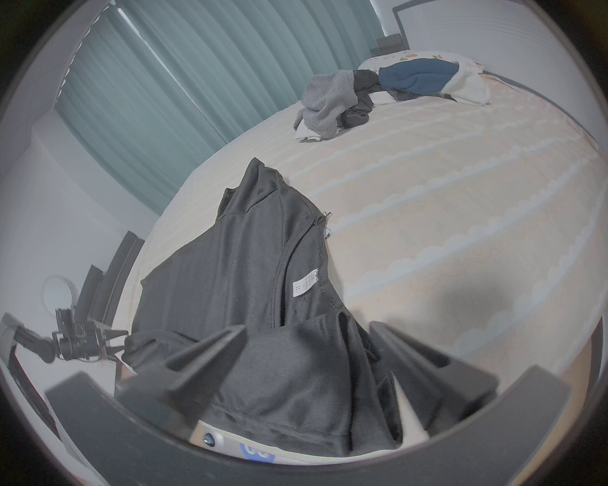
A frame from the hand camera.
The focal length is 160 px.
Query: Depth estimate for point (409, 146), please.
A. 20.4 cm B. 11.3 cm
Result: A
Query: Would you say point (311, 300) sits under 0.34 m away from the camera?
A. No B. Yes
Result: B
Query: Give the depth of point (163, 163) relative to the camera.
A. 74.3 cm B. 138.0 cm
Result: B
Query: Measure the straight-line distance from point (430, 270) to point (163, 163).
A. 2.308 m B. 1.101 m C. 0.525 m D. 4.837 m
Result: A
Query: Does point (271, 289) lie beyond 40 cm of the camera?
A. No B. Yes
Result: A
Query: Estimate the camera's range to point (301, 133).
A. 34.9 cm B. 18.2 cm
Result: A
